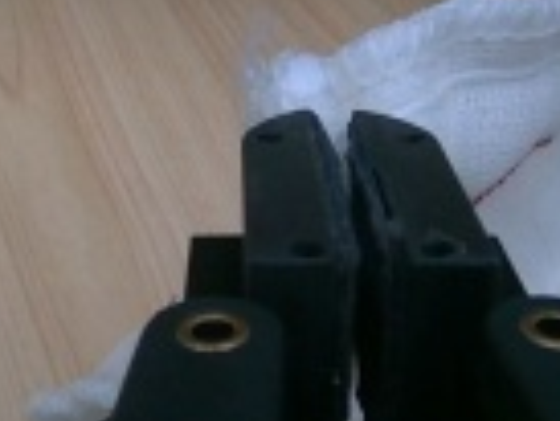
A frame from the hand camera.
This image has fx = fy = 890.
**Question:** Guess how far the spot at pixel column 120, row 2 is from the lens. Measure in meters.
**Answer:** 0.244 meters

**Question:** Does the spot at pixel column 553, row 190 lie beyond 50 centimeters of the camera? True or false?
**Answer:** False

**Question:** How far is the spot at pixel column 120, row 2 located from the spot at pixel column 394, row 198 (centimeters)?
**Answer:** 17.4 centimeters

